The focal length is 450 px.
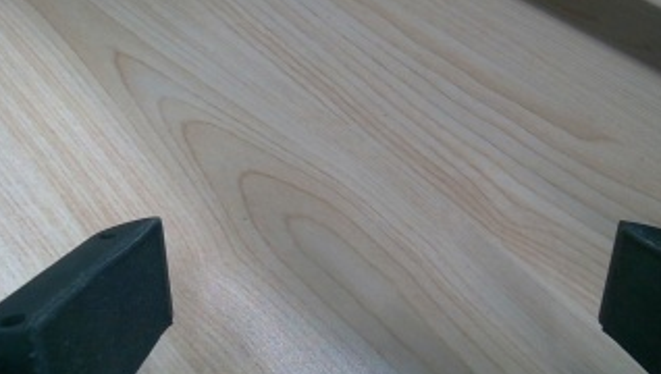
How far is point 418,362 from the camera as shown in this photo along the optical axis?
0.177 metres

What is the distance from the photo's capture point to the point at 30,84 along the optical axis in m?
0.239

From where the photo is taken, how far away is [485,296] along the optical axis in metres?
0.199

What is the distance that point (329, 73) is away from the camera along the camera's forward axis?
10.94 inches

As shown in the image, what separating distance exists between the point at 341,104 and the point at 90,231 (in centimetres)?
14.4

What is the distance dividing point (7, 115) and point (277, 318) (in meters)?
0.167

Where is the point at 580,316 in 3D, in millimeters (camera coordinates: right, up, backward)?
(114, -59, -199)

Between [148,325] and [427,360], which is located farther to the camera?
[427,360]

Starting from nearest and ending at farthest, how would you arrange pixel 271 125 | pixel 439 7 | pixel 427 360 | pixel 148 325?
pixel 148 325 → pixel 427 360 → pixel 271 125 → pixel 439 7

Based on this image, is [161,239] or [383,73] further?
[383,73]

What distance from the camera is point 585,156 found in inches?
10.42

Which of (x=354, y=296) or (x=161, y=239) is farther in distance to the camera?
(x=354, y=296)

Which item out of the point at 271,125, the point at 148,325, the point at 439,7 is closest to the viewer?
the point at 148,325

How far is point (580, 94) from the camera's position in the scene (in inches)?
11.84

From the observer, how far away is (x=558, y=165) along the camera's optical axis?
10.11 inches

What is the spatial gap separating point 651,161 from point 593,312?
0.127 m

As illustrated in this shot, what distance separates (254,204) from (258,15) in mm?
152

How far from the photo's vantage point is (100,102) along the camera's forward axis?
23.8 cm

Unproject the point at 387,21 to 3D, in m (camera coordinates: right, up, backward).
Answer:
(0.041, 0.116, -0.321)

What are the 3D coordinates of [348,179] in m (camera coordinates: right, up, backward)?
(0.009, 0.004, -0.229)

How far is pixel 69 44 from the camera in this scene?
26.1 cm

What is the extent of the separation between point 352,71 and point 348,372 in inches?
7.11

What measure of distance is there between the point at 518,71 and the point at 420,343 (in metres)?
0.211
